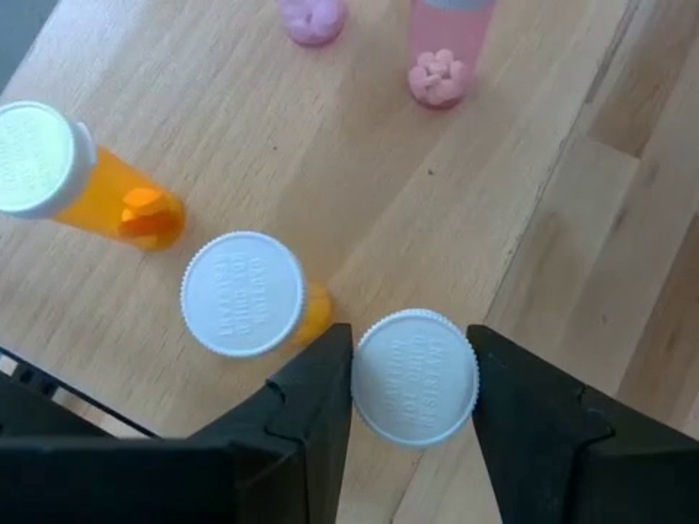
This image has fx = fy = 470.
- how far away is point (463, 284) from the orange medicine bottle @ (414, 373)
Give it in cm.
- ~6.9 cm
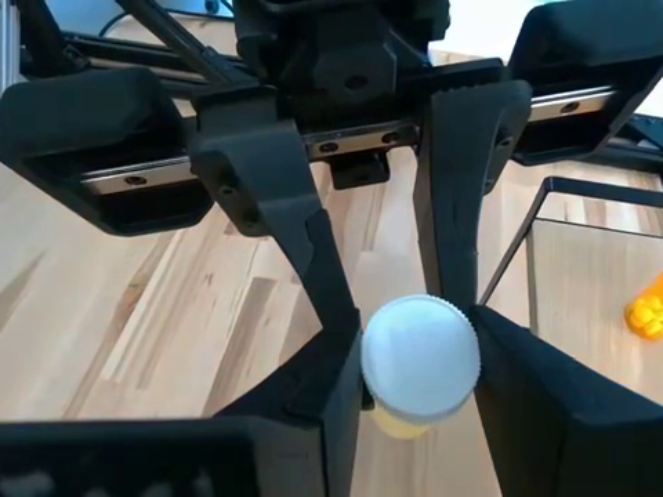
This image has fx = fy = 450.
- how far away is point (202, 305) from the white cap @ (419, 355)
Give it in cm.
- ~33.2 cm
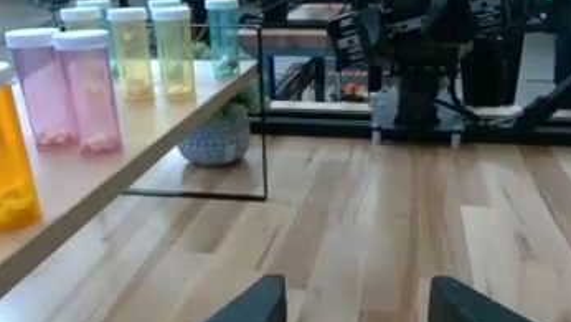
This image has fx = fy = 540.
- how far away is point (456, 10) from point (327, 294)
Give it in cm.
- ~33.3 cm
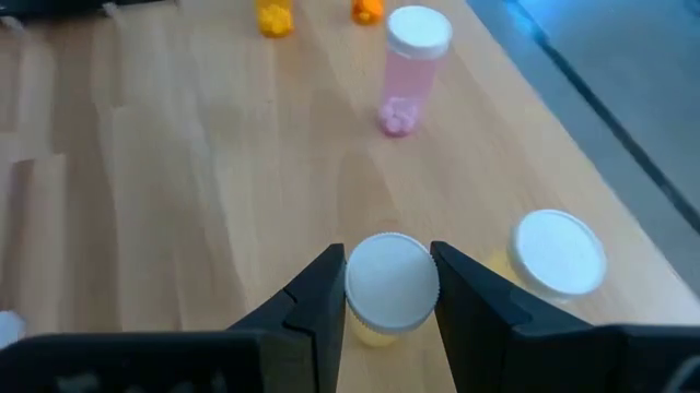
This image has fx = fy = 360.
- how far away is the yellow bottle @ (389, 294) from the shelf @ (197, 164)
Give it in cm.
- ~31.2 cm
